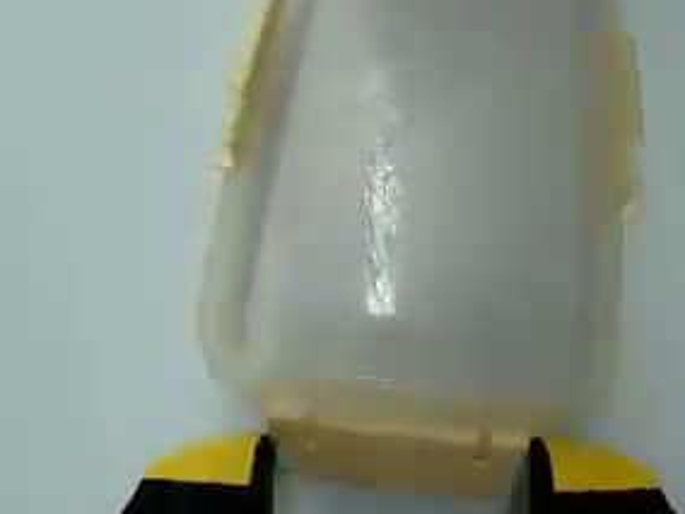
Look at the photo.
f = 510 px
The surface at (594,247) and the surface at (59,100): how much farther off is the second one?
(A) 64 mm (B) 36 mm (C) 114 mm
(B)

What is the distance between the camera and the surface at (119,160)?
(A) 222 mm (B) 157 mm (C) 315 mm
(B)

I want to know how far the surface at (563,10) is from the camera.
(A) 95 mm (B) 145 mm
(B)

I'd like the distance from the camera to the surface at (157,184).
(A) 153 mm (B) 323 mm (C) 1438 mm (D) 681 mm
(A)

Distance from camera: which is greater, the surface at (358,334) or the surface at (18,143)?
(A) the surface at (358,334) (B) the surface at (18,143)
(B)

